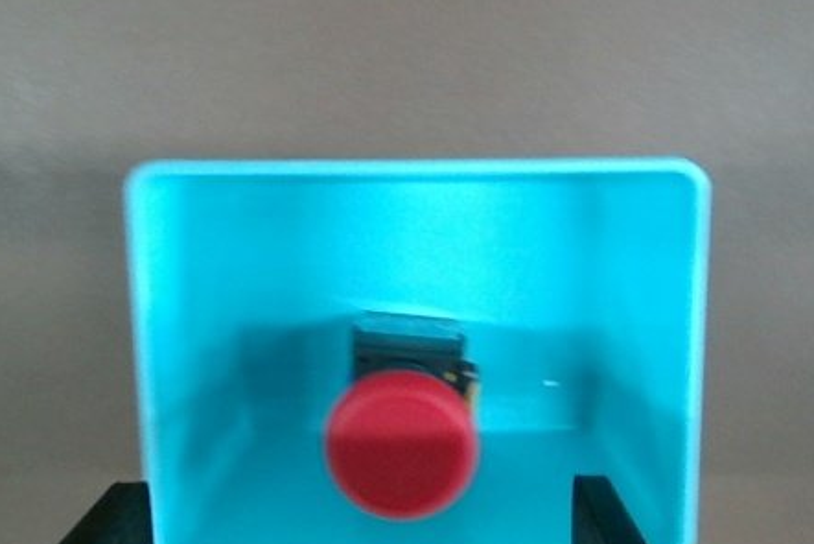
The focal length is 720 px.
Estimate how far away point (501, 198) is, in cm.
25.3
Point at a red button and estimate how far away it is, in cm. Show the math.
Location: (402, 439)
Edges: (326, 445), (477, 445)
Span in pixels = 477 - 326 = 151 px
True span ~ 4.0 cm
Distance = focal length * true span / span in pixels = 720 * 4.0 / 151 = 19.1 cm
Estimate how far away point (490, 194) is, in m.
0.253
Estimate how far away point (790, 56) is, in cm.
24.1
